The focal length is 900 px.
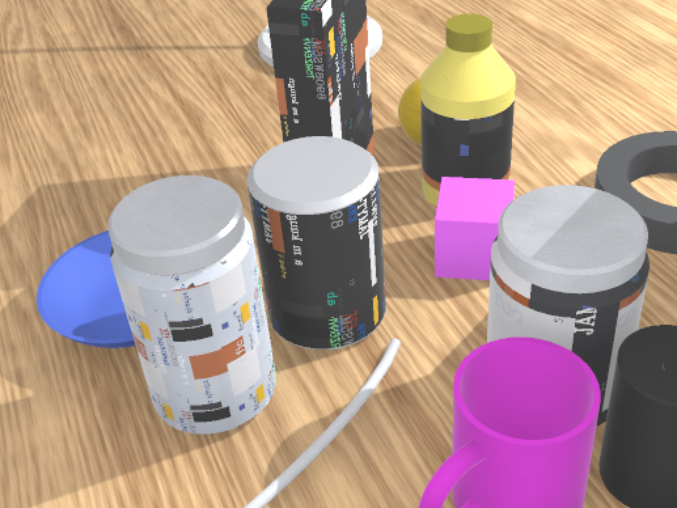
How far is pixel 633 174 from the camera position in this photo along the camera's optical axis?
0.649 meters

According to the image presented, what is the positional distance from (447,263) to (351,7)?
0.178m

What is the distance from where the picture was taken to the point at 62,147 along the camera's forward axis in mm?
748

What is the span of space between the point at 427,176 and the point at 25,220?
0.300 m

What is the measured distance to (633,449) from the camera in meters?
0.420

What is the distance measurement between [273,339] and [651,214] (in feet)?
0.847

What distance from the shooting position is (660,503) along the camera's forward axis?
0.432 metres

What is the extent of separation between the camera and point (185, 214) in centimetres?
43.8

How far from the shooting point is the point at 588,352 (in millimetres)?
438

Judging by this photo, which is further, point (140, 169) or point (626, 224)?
point (140, 169)

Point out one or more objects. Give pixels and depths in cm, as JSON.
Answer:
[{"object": "jar", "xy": [570, 275], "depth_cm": 41.2}, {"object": "box", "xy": [324, 50], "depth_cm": 54.4}, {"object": "can", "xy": [320, 240], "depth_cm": 48.5}, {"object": "cylinder", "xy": [665, 418], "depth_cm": 39.6}]

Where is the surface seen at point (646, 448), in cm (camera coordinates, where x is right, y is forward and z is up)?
(14.1, 41.3, -8.9)

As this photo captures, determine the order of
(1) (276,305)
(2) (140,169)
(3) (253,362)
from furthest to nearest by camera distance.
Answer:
(2) (140,169)
(1) (276,305)
(3) (253,362)

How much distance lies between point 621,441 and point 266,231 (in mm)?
213

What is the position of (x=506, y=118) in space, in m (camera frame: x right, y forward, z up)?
(0.112, 0.601, 0.091)

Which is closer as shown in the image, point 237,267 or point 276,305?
point 237,267

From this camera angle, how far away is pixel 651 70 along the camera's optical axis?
779 mm

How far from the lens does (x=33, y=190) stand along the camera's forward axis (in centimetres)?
70.1
